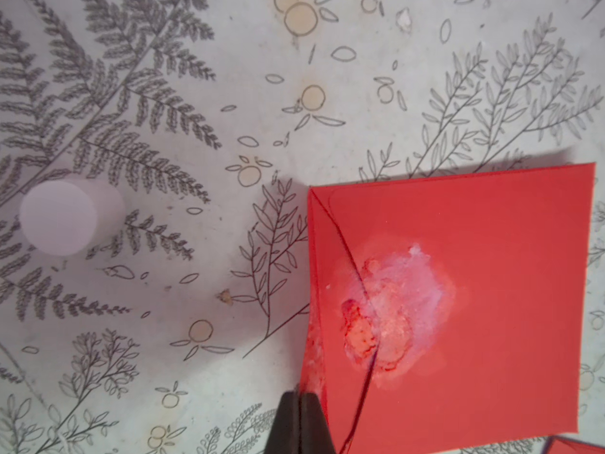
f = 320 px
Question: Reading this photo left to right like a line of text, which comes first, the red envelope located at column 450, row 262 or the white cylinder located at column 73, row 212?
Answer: The white cylinder.

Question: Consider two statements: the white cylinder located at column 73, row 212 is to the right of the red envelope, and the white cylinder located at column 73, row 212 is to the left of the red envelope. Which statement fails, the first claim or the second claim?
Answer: The first claim.

